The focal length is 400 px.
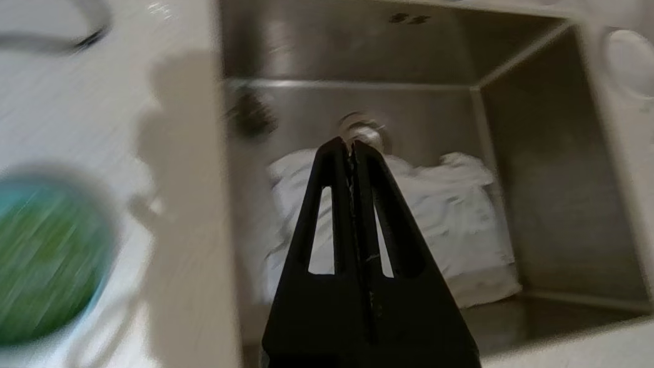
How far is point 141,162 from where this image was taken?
345 mm

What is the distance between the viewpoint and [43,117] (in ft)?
1.061

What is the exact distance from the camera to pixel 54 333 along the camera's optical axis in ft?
0.956

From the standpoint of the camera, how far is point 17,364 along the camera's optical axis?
282 millimetres

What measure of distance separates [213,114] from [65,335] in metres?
0.218

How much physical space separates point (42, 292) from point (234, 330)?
0.492 ft

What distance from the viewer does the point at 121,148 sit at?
341 millimetres

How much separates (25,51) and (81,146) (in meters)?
0.096

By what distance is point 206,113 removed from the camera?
14.76 inches

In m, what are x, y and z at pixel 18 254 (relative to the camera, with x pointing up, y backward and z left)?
(-0.054, -0.297, 0.236)

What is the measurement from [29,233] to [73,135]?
85mm

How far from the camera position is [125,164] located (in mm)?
340

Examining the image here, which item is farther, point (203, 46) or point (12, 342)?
point (203, 46)

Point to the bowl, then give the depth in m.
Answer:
[3,260], 0.293 m

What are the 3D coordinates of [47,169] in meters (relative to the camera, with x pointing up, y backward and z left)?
(0.012, -0.317, 0.229)

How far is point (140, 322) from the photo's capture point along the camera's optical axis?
0.319 m
